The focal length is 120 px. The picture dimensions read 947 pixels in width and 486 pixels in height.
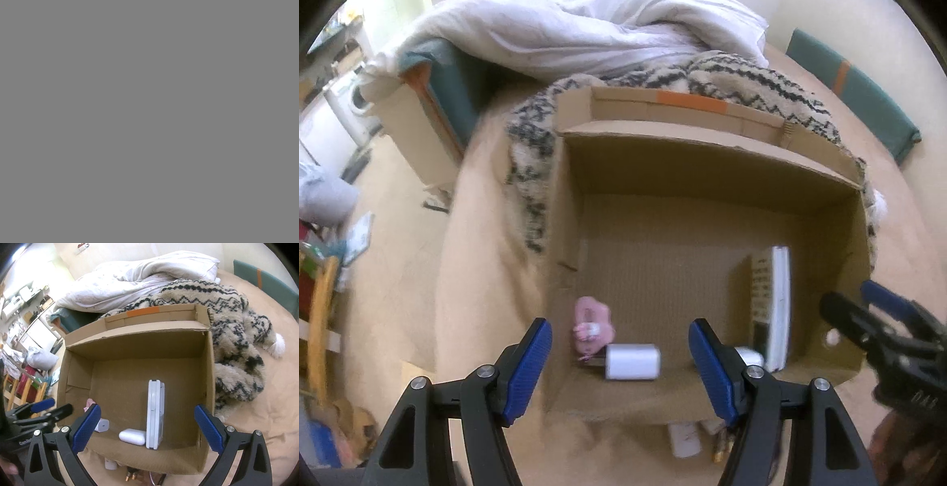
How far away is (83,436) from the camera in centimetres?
6.7

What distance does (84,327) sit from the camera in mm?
264

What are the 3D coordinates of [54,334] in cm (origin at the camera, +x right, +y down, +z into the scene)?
(-221.4, -90.5, 192.2)

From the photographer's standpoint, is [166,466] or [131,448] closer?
[166,466]

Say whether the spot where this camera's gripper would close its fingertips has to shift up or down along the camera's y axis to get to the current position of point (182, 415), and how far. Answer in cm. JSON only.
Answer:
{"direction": "down", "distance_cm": 4.5}

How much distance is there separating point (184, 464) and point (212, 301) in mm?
394

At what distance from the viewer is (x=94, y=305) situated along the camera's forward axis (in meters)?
0.422

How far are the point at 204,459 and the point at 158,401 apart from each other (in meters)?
0.116

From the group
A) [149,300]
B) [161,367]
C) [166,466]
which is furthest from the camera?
[149,300]

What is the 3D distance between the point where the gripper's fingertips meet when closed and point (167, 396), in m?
0.100

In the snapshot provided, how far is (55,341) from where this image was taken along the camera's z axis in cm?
200.2

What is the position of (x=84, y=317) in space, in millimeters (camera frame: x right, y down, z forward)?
(-360, -311, 515)

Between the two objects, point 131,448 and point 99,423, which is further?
point 99,423

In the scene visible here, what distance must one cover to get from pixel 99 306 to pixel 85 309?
72 mm

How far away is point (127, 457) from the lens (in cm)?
13.7

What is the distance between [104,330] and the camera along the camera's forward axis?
1.134 feet

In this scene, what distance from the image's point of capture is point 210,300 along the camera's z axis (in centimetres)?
26.0

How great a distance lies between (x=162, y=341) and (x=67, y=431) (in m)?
0.162

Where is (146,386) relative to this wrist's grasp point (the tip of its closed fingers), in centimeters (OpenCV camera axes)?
(-0.5, -0.9, 11.1)

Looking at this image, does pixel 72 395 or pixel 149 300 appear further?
pixel 149 300

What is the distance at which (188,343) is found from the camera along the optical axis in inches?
6.38

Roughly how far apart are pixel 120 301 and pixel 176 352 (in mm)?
415

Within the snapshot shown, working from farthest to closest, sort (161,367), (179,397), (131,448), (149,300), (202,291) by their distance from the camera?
(149,300) → (202,291) → (161,367) → (179,397) → (131,448)

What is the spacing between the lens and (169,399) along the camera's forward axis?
0.718 ft

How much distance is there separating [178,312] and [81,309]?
0.444 m

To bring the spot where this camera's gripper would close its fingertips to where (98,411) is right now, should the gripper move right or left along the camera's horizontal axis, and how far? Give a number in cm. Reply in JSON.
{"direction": "left", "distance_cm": 5.0}

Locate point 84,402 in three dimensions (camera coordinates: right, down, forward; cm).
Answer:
(-17.0, 7.9, 26.6)
